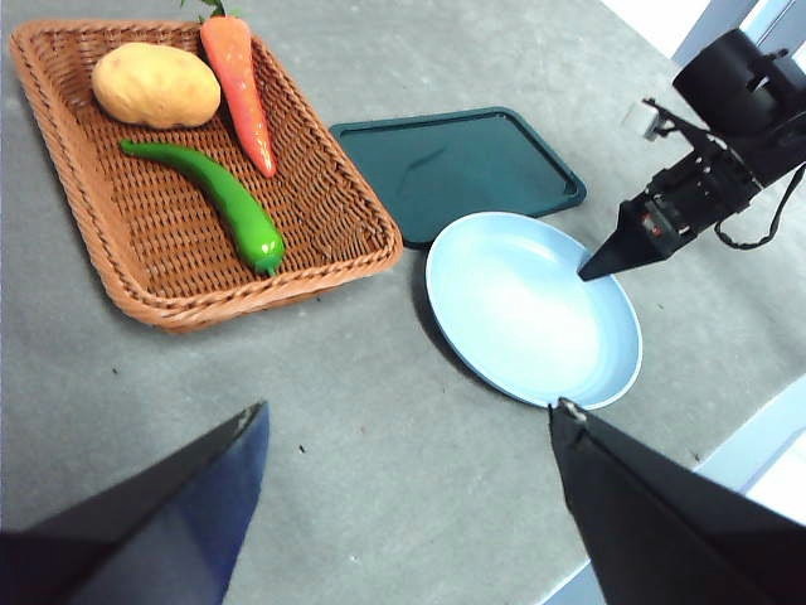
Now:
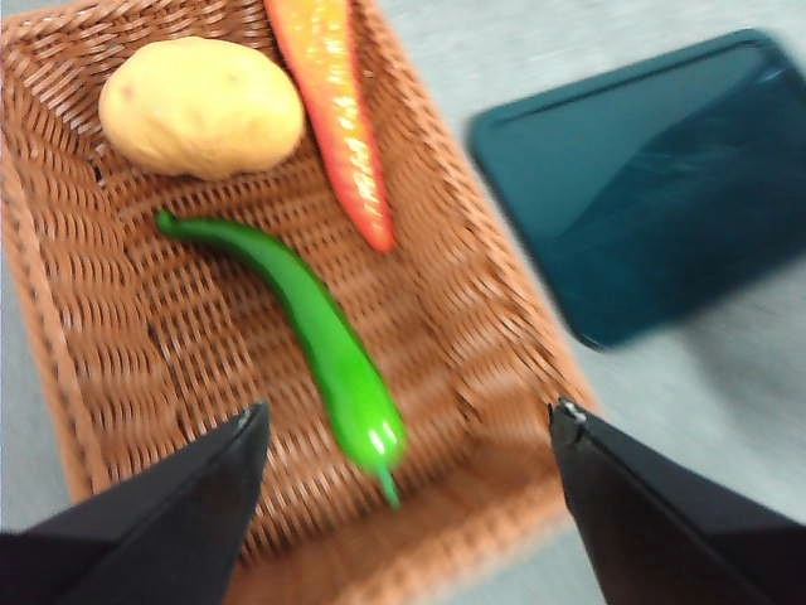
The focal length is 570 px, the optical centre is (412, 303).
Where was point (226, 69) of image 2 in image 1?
[176, 58]
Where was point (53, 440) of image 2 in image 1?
[38, 259]
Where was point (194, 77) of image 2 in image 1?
[157, 58]
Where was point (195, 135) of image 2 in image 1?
[156, 87]
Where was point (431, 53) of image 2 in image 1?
hidden
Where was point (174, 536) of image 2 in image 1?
on the gripper
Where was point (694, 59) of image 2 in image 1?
[466, 117]
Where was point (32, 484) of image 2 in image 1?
[20, 282]
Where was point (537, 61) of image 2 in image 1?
[369, 107]
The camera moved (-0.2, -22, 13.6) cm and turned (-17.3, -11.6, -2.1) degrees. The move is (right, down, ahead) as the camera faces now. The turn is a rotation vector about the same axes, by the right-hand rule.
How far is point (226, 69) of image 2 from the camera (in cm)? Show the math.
Match in image 1: (176, 58)
Lens distortion: small
With the camera's turn undone = (176, 58) rotated by (17.3, 11.6, 2.1) degrees = (284, -166)
Parallax in y = -166 - 69 = -235 px
Pixels from centre = -166 - 303 = -469 px
Depth = (focal length × move down - pixels from centre × move ahead) / parallax = (570 × (-22) - (-469) × 13.6) / (-235) = (-12540 - (-6378.4)) / (-235) = -6161.6 / (-235) = 26.2 cm
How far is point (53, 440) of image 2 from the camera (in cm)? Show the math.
Match in image 1: (38, 259)
Lens distortion: small
With the camera's turn undone = (38, 259) rotated by (17.3, 11.6, 2.1) degrees = (171, 79)
Parallax in y = 79 - 440 = -361 px
Pixels from centre = 79 - 303 = -224 px
Depth = (focal length × move down - pixels from centre × move ahead) / parallax = (570 × (-22) - (-224) × 13.6) / (-361) = (-12540 - (-3046.4)) / (-361) = -9493.6 / (-361) = 26.3 cm
